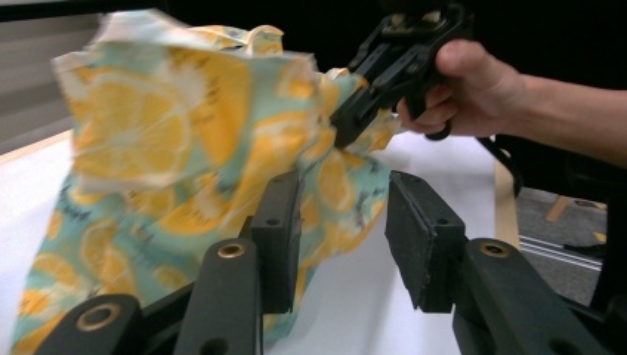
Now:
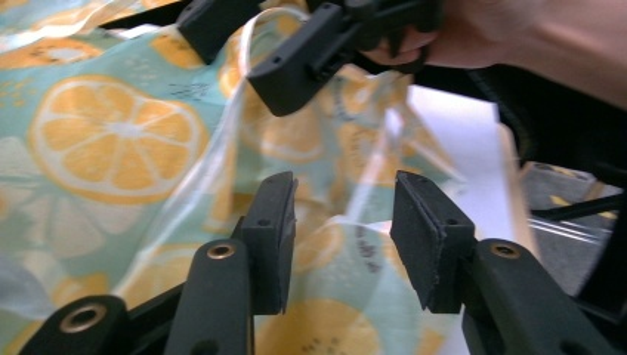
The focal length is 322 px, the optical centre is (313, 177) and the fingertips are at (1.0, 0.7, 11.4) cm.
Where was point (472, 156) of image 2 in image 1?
[466, 174]
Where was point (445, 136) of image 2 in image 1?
[444, 160]
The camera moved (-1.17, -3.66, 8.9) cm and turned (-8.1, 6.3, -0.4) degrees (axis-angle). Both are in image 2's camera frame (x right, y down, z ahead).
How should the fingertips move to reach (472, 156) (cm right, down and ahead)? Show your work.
Same point in image 1: (466, 174)
Lens distortion: small
With the camera's turn undone = (466, 174) rotated by (8.1, -6.3, 0.4) degrees = (426, 130)
Disparity in x = 426 - 472 = -46 px
Pixels from centre = 426 - 313 = 113 px
Depth = (focal length * move right - pixels from centre * move ahead) / disparity = (322 * (-1.17) - 113 * 8.9) / (-46) = (-376.74 - 1005.7) / (-46) = -1382.44 / (-46) = 30.1 cm
Right of the camera: about 15.0 cm
Down from the camera: about -2.1 cm
Offset = (right, down, depth) - fingertips = (15.0, -2.1, 30.1) - (1.0, 0.7, 11.4) = (14.0, -2.8, 18.7) cm
Is that point where the fingertips would close? no
